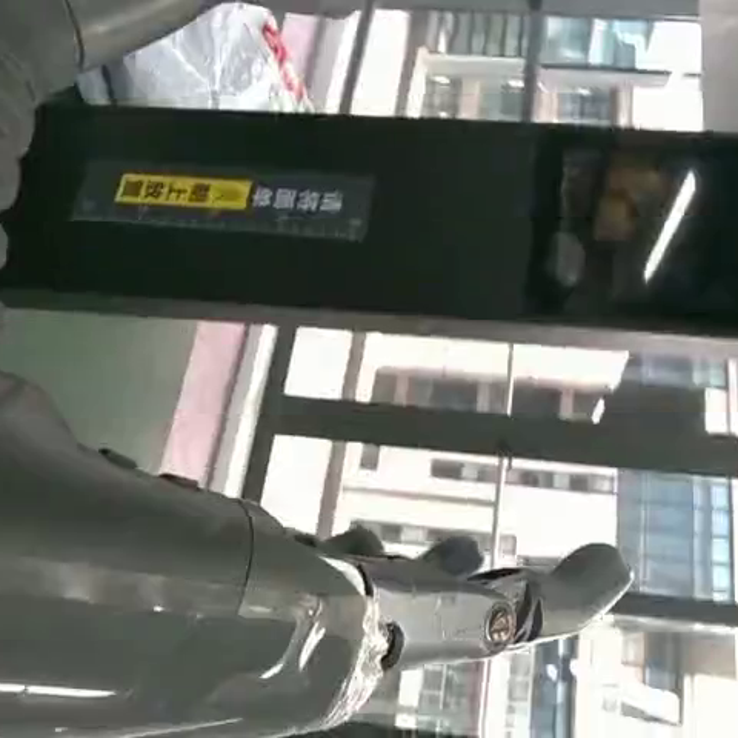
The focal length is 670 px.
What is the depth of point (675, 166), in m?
0.423
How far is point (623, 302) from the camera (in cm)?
39.9
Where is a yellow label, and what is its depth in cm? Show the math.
Position in the image: (180, 192)
Opposite edges: (116, 187), (250, 196)
Apparent span = √((250 − 116)² + (196 − 187)²) = 134 px
True span ≈ 9.4 cm
Distance = focal length × true span / apparent span = 670 × 9.4 / 134 = 47.0 cm
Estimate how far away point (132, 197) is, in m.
0.443
